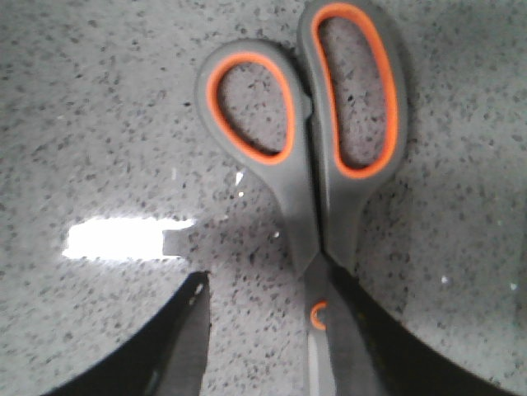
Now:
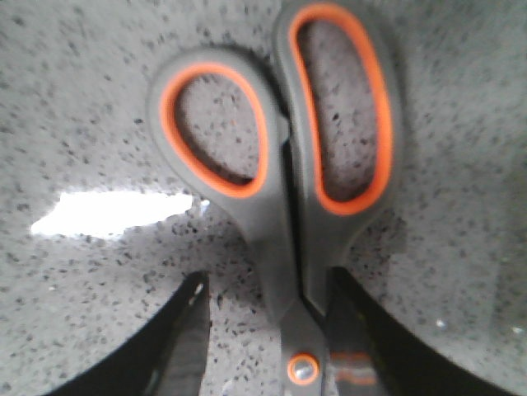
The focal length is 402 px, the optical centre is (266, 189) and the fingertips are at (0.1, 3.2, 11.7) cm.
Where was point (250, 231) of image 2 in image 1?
[279, 194]
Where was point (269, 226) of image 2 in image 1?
[294, 190]
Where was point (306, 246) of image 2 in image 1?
[325, 207]
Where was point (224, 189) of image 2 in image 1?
[257, 157]
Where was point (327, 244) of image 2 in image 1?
[343, 206]
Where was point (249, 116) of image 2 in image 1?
[277, 99]
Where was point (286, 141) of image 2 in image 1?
[309, 117]
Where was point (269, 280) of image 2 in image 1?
[295, 239]
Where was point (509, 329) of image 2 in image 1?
[505, 285]
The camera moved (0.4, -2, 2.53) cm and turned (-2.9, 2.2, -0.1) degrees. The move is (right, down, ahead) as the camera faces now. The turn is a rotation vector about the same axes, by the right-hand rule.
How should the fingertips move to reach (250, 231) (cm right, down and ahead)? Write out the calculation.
In image 1: (279, 194)
Lens distortion: small
With the camera's turn undone = (279, 194) rotated by (2.9, -2.2, 0.1) degrees = (264, 174)
Parallax in y = 174 - 231 = -57 px
Pixels from centre = 174 - 189 = -15 px
Depth = (focal length * move down - pixels from centre * move ahead) / parallax = (402 * (-2) - (-15) * 2.53) / (-57) = (-804 - (-37.95)) / (-57) = -766.05 / (-57) = 13.4 cm
Right of the camera = (x - centre x) * depth / focal length = (250 - 266) * 13.4 / 402 = -0.5 cm
Down from the camera = (y - centre y) * depth / focal length = (231 - 189) * 13.4 / 402 = 1.4 cm
From the fingertips = (right, down, depth) - fingertips = (-0.5, 1.4, 13.4) - (0.1, 3.2, 11.7) = (-0.6, -1.8, 1.7) cm
Would closing now pinch that exact spot? no
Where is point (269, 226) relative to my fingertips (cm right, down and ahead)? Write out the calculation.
In image 1: (294, 190)
Lens distortion: small
With the camera's turn undone = (294, 190) rotated by (2.9, -2.2, 0.1) degrees = (279, 170)
Parallax in y = 170 - 226 = -56 px
Pixels from centre = 170 - 189 = -19 px
Depth = (focal length * move down - pixels from centre * move ahead) / parallax = (402 * (-2) - (-19) * 2.53) / (-56) = (-804 - (-48.07)) / (-56) = -755.93 / (-56) = 13.5 cm
Right of the camera = (x - centre x) * depth / focal length = (269 - 266) * 13.5 / 402 = 0.1 cm
Down from the camera = (y - centre y) * depth / focal length = (226 - 189) * 13.5 / 402 = 1.2 cm
From the fingertips = (right, down, depth) - fingertips = (0.1, 1.2, 13.5) - (0.1, 3.2, 11.7) = (0.0, -2.0, 1.8) cm
Would closing now pinch that exact spot? no
